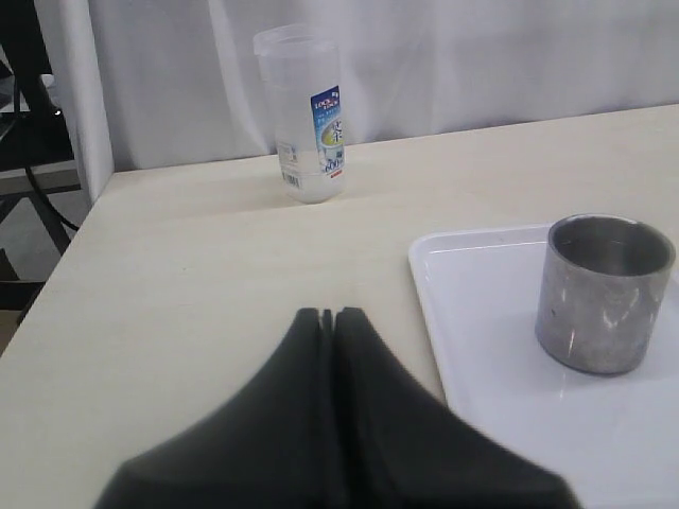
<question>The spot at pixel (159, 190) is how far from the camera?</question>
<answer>62.6 centimetres</answer>
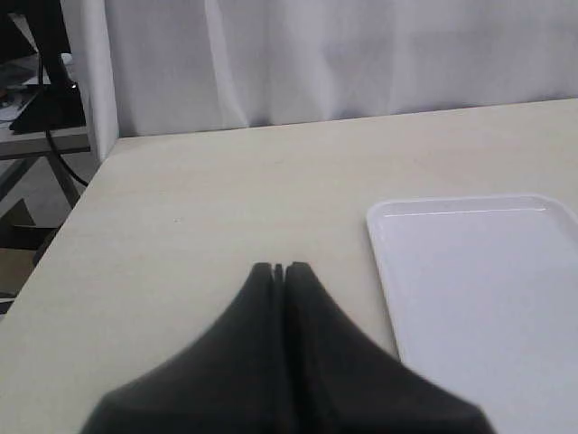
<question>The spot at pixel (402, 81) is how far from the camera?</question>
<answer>66.0 centimetres</answer>
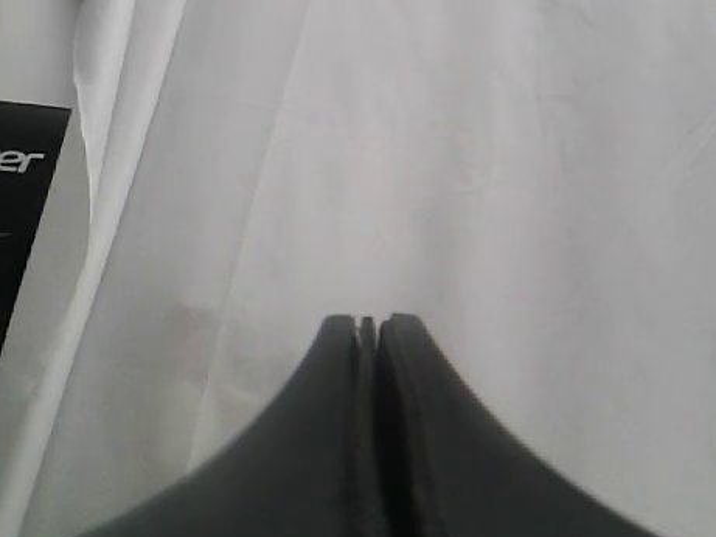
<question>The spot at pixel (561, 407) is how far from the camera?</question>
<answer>74.6 centimetres</answer>
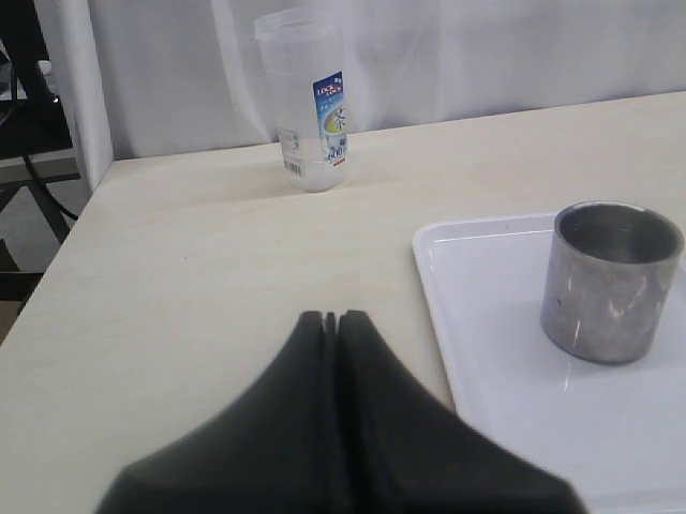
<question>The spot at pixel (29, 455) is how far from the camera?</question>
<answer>32.5 centimetres</answer>
